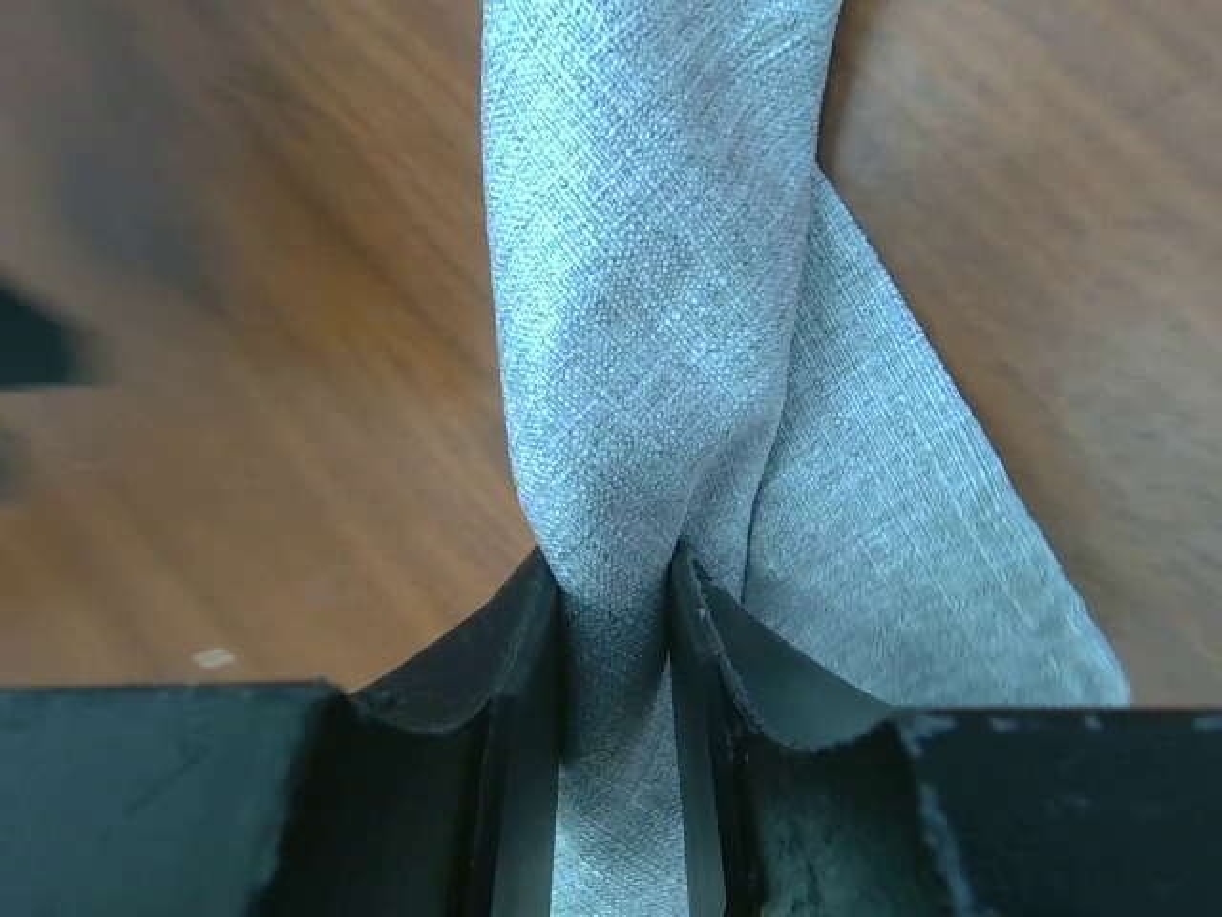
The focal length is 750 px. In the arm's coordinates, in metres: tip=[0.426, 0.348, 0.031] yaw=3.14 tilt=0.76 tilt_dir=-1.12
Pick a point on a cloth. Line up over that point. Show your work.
Cloth: at (722, 377)
Going straight down, the gripper lands at: (650, 536)
Offset right in the image ≈ 0.023 m
Offset up in the image ≈ 0.038 m
Image right, in the arm's axes = (cos(yaw), sin(yaw)) = (cos(3.14), sin(3.14)) = (-1.000, 0.002)
Image up, in the arm's axes = (-sin(yaw), cos(yaw)) = (-0.002, -1.000)
Move = offset right × image right + offset up × image up = 0.023 × (-1.000, 0.002) + 0.038 × (-0.002, -1.000) = (-0.023, -0.038) m
Goal = tip + move = (0.426, 0.348) + (-0.023, -0.038) = (0.403, 0.310) m
Distance to move = √((-0.023)² + (-0.038)²) = 0.044 m
Lined up before moving (within 0.02 m)? 0.044 ≥ 0.02, so no
